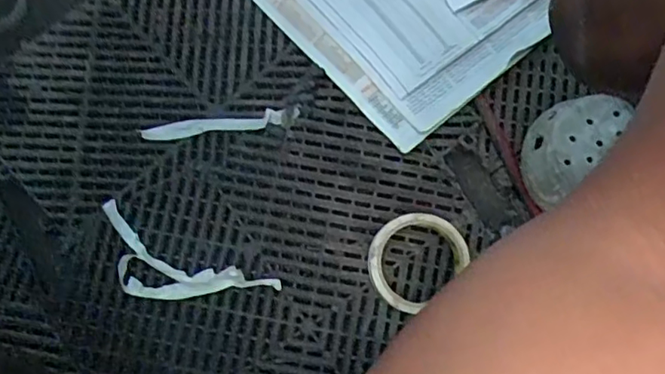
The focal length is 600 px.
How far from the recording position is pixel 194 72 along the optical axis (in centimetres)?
63.6

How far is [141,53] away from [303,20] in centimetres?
17.6

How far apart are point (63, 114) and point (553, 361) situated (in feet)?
1.92

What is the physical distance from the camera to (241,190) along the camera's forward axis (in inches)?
23.52

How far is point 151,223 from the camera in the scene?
586mm

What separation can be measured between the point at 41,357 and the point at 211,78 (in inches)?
12.46

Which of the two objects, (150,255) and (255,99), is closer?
(150,255)

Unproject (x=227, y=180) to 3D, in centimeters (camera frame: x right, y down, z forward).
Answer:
(-10.5, -0.6, 60.1)

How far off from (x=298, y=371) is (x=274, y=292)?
0.08m

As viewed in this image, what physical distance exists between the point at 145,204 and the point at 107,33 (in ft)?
0.64

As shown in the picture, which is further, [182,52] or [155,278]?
[182,52]

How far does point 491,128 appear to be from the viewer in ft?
2.08

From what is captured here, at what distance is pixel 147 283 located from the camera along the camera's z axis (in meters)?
0.57

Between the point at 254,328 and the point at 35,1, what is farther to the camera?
the point at 35,1

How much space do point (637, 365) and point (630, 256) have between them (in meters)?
0.04

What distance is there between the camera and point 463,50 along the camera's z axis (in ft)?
2.03

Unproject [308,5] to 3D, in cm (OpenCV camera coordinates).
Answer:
(-2.5, -19.1, 63.2)

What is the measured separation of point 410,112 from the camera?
60.3 centimetres

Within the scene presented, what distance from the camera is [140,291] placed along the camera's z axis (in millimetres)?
568

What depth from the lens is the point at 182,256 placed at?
1.909 ft

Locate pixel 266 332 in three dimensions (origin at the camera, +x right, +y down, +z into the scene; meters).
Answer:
(-0.063, 0.139, 0.572)
